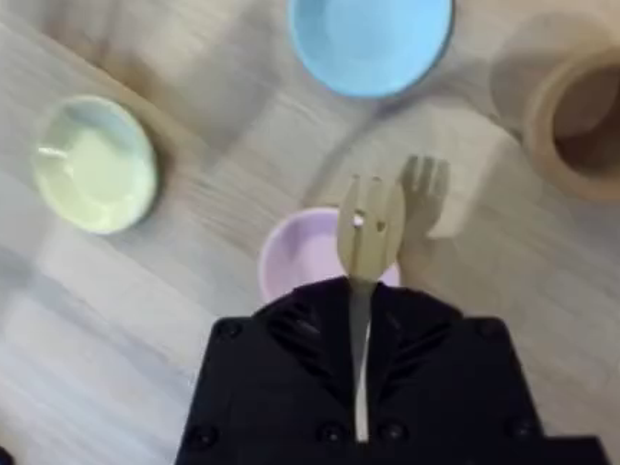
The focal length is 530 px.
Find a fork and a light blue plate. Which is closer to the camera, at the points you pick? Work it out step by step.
Fork: pixel (369, 241), depth: about 20.3 cm
Light blue plate: pixel (369, 40), depth: about 26.1 cm
Comparison: 20.3 < 26.1
Answer: fork
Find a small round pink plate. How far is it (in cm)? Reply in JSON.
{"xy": [299, 257], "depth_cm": 29.3}
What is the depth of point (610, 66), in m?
0.19
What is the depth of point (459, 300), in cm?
28.3
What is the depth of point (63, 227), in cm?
33.1
